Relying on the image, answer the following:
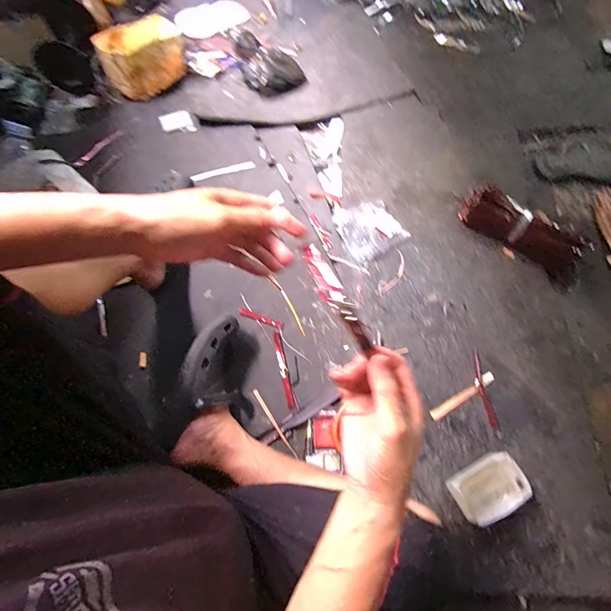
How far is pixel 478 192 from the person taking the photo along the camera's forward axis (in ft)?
2.460

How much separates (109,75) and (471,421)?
1.104 metres

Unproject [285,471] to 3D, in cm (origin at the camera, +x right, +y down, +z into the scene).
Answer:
(-3.2, 26.9, 56.5)

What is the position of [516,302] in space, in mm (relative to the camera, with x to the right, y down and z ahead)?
(426, -6, 702)

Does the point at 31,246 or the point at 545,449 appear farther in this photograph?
the point at 545,449

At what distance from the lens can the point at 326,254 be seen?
29.16 inches

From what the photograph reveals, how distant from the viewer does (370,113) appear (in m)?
0.922

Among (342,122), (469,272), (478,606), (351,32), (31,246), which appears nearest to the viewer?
(31,246)

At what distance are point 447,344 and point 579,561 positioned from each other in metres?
0.365

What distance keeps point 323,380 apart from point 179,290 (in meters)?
0.353

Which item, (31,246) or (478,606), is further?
(478,606)

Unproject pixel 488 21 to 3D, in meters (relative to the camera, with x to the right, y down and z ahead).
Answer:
(0.578, -0.897, 1.102)

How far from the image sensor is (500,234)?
2.447 ft

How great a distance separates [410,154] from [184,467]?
0.810 meters

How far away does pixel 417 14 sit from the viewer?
1094 millimetres

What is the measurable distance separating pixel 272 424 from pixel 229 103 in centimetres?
80.4

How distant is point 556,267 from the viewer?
742mm

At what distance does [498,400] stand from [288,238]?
503mm

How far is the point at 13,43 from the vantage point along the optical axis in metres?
0.886

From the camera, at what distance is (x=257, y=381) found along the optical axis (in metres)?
0.655

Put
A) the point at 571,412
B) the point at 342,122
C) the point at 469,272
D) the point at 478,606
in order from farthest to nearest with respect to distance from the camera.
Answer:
the point at 342,122 > the point at 469,272 > the point at 571,412 > the point at 478,606

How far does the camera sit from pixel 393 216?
0.788m

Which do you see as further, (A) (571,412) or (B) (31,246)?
(A) (571,412)
